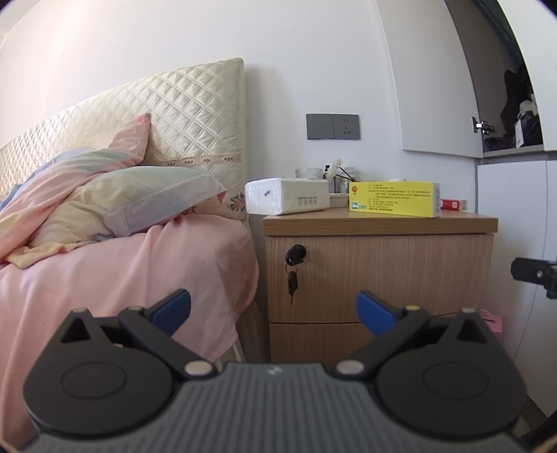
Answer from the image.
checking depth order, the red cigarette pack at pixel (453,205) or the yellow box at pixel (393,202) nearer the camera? Going with the yellow box.
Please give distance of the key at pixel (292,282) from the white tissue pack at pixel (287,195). roughly 13.3cm
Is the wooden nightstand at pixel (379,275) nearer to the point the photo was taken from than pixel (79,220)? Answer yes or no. No.
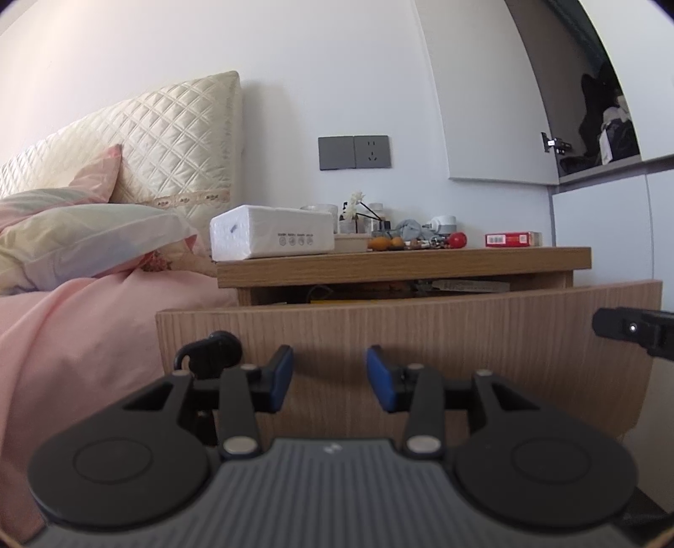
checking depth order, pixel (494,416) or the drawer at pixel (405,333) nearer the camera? Going with pixel (494,416).
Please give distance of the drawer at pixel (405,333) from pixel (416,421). roughly 8.7cm
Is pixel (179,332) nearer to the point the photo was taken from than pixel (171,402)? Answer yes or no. No.
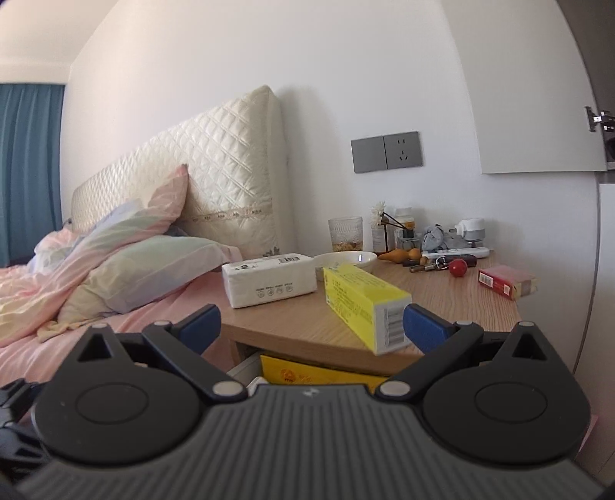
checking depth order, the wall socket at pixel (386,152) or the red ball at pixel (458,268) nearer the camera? Going with the red ball.
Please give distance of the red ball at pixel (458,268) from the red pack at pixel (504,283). roughly 10.6cm
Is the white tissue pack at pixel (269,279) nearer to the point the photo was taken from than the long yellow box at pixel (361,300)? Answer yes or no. No.
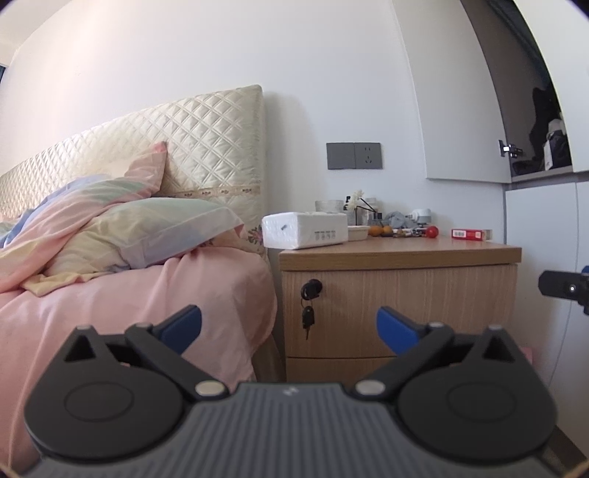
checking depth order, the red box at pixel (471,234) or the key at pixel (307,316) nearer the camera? Going with the key.
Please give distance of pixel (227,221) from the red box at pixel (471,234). roughly 49.6cm
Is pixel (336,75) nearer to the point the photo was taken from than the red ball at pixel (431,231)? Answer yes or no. No.
